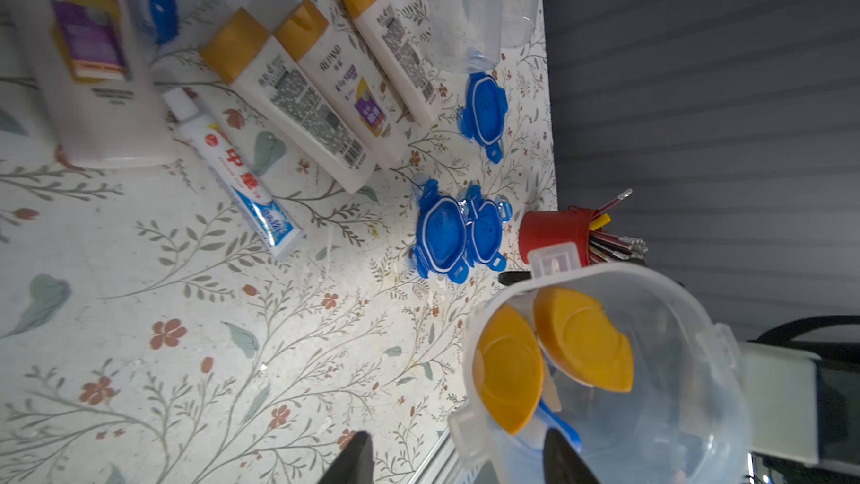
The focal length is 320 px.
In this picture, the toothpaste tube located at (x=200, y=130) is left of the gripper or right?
left

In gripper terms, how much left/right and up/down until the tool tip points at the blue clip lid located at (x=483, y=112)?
right by 0.043 metres, then up by 0.067 metres

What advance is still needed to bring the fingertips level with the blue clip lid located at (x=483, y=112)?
~0.406 metres

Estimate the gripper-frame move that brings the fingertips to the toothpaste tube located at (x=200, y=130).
left by 0.139 metres, then up by 0.071 metres, then forward by 0.125 metres

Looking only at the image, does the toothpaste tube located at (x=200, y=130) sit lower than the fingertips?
no

